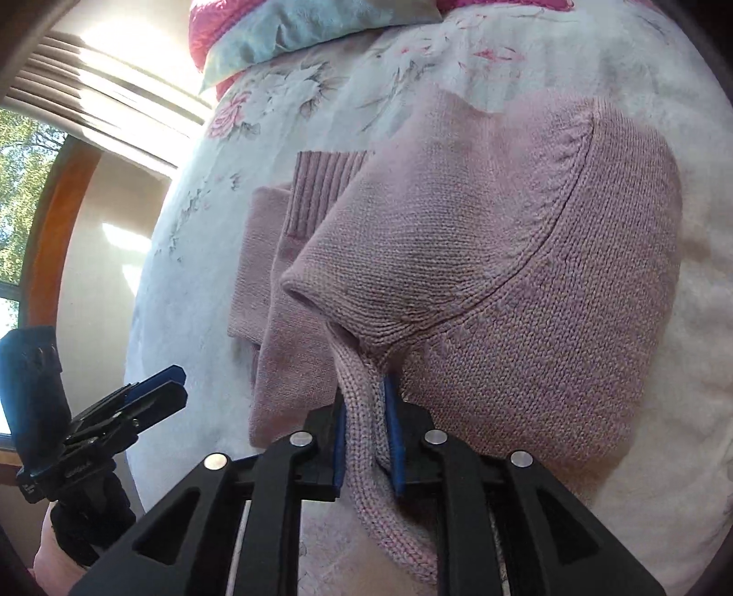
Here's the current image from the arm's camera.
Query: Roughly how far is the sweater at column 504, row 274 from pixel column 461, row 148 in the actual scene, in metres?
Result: A straight line from the sweater at column 504, row 274 to pixel column 461, row 148 would be 0.067 m long.
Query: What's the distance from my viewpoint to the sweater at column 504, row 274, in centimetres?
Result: The sweater at column 504, row 274 sits 8.8 cm from the camera.
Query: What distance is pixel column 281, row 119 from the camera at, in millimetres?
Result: The depth of pixel column 281, row 119 is 266 mm.
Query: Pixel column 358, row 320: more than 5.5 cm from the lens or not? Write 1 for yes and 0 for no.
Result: 1
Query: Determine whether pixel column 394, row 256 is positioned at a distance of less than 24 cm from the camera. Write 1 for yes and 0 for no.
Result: 1
